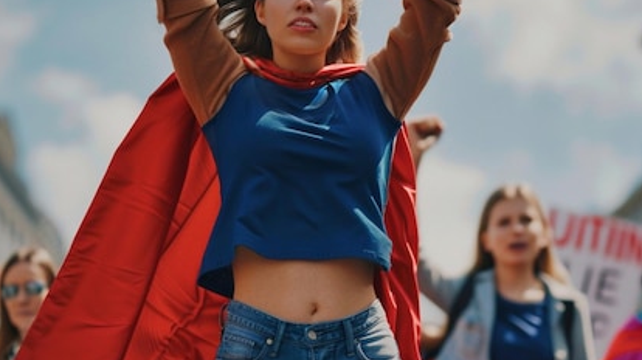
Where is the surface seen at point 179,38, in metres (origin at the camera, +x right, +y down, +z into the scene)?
(-0.31, -0.31, 3.54)

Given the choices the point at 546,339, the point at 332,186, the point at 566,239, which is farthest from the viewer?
the point at 566,239

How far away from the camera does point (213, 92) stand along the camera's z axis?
3.61 m

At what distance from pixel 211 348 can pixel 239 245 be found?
1.33 feet

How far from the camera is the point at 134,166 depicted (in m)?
3.83

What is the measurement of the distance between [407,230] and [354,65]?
0.41m

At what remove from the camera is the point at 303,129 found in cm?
351

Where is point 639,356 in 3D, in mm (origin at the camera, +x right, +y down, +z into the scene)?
(1494, 825, 7518)

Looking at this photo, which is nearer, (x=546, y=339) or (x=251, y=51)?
(x=251, y=51)

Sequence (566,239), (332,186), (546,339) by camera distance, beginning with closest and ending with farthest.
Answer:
(332,186), (546,339), (566,239)

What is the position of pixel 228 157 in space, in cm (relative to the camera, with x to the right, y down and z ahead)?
(-20, -5, 357)

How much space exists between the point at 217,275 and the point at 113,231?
292 mm

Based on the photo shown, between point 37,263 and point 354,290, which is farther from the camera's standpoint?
point 37,263

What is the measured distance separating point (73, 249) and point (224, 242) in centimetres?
44

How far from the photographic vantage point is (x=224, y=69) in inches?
142

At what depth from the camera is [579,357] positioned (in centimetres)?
660

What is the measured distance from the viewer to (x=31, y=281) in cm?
756

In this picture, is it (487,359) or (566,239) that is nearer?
(487,359)

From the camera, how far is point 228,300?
3823 millimetres

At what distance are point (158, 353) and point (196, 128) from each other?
545mm

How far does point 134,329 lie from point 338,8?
90cm

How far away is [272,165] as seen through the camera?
3496 millimetres

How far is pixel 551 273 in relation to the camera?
703cm
